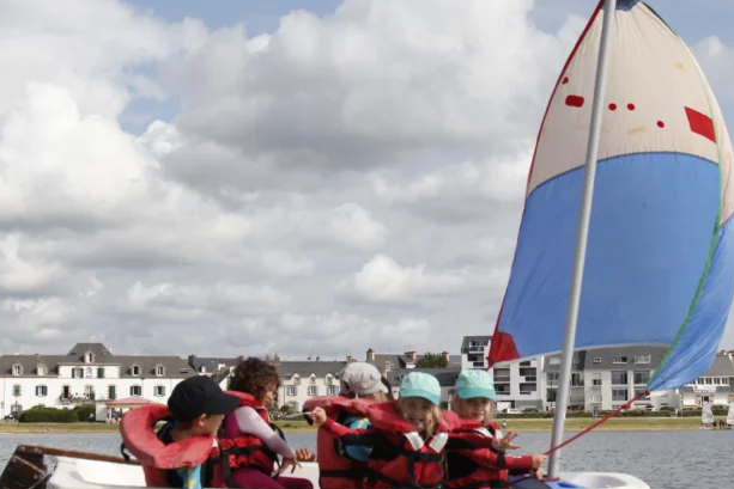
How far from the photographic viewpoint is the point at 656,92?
14199 millimetres

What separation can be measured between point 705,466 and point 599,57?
67.6 feet

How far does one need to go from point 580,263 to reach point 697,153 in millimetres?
2582

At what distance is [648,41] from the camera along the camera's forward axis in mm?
14172

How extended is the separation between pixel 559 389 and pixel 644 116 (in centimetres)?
383

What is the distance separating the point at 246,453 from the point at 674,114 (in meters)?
6.92

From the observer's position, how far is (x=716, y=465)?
3153 cm

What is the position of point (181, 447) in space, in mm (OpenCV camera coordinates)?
(-1683, 1852, 10417)

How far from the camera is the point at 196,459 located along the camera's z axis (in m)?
10.3

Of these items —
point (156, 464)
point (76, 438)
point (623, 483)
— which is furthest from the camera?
point (76, 438)

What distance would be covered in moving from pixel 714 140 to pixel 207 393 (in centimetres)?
742

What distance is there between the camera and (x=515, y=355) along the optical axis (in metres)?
14.5

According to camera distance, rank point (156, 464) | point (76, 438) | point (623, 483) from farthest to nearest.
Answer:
point (76, 438) > point (623, 483) > point (156, 464)

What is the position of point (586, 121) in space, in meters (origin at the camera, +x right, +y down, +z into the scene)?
(2.81, -1.58, 14.42)

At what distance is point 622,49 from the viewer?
14.2 m

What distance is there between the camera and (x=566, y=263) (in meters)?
14.1

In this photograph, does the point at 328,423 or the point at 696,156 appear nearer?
the point at 328,423

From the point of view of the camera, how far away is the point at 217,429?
11.0m

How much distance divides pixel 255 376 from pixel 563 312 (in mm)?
4502

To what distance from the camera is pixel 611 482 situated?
42.9ft

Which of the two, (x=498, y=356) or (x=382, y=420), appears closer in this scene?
(x=382, y=420)

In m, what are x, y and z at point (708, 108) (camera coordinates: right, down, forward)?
(4.32, -1.73, 14.18)

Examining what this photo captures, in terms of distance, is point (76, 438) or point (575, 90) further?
point (76, 438)
